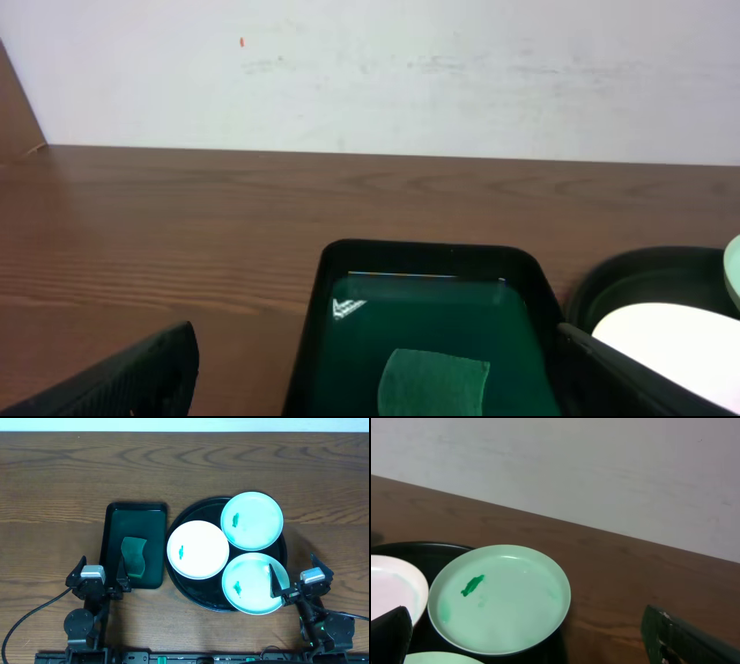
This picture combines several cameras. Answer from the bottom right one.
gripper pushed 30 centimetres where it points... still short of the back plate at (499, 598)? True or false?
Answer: False.
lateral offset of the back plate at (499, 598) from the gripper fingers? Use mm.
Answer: left 32
